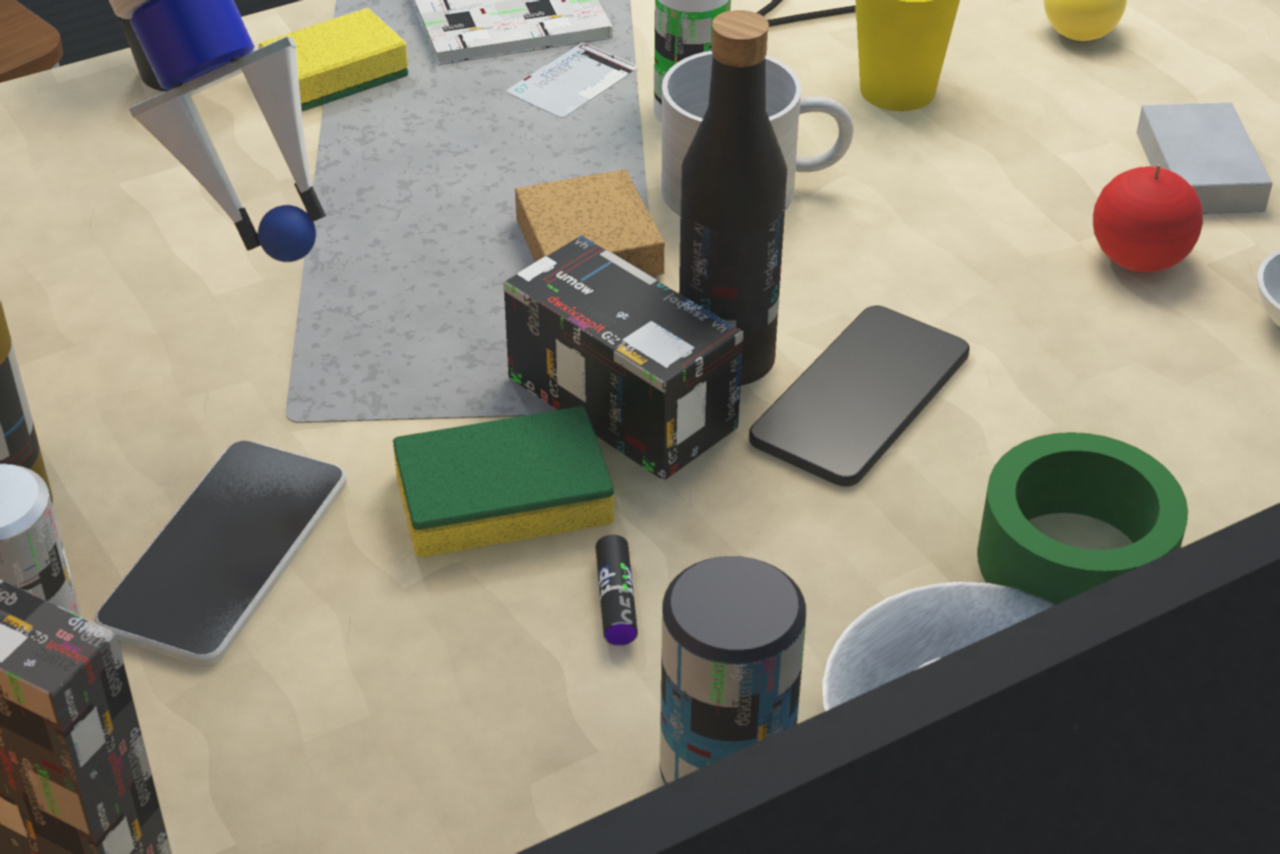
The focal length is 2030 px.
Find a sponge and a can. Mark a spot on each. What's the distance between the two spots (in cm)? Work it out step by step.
Sponge: pixel (502, 481), depth ≈ 111.8 cm
Can: pixel (727, 660), depth ≈ 90.2 cm
Gap in the image plane ≈ 13.6 cm
Depth gap = 111.8 - 90.2 = 21.6 cm
Distance = √(gap in the image plane² + depth gap²) = √(13.6² + 21.6²) = 25.5 cm
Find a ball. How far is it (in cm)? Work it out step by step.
Location: (286, 233)
Opposite edges: (258, 234), (315, 234)
Size in the image = 315 - 258 = 57 px
True size ≈ 3.1 cm
Depth = focal length × true size / size in the image = 2030 × 3.1 / 57 = 110.4 cm
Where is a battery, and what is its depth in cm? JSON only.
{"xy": [616, 590], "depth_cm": 107.1}
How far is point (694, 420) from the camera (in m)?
1.149
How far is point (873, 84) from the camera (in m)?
1.434
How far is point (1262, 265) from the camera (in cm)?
126.0
